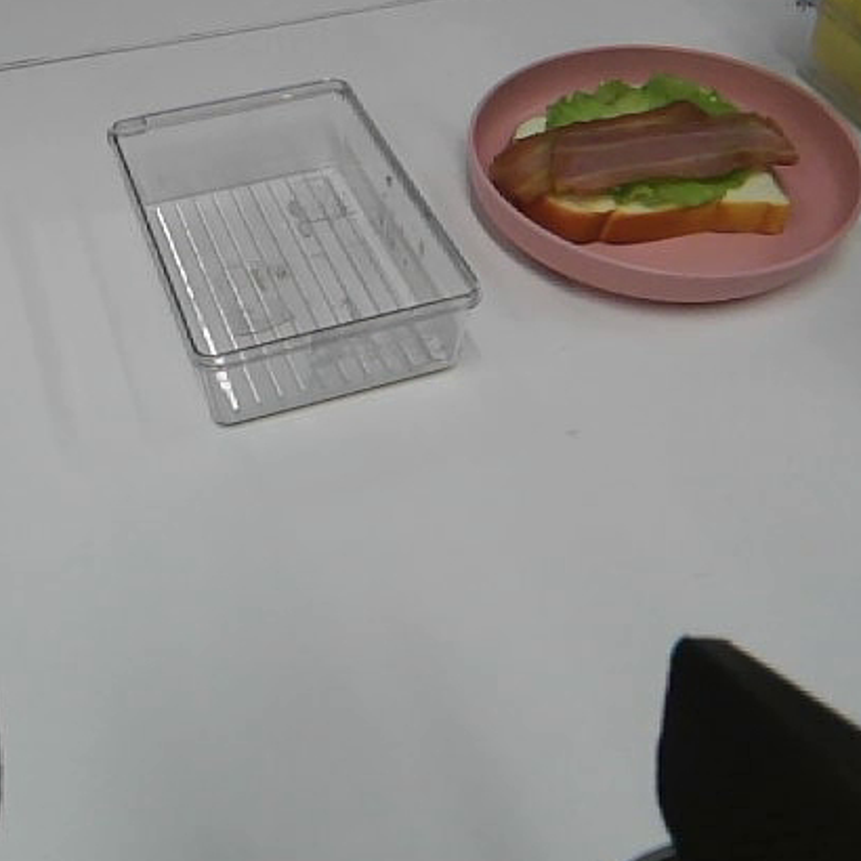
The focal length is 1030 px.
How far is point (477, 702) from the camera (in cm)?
38.5
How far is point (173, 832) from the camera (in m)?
0.354
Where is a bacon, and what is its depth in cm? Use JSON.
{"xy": [723, 143], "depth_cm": 55.4}
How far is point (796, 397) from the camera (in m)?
0.485
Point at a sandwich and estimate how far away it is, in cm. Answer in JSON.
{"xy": [654, 162], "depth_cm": 54.5}
